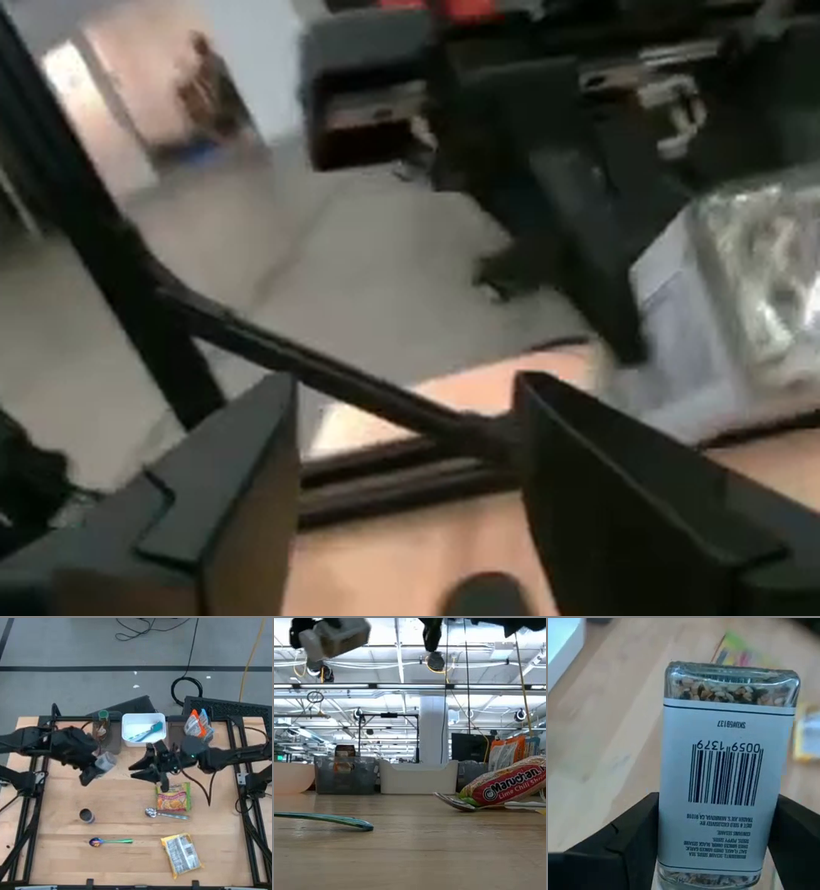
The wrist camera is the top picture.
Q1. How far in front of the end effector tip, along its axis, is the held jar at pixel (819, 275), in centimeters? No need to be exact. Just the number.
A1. 4

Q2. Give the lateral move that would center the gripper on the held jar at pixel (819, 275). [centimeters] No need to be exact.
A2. right by 8

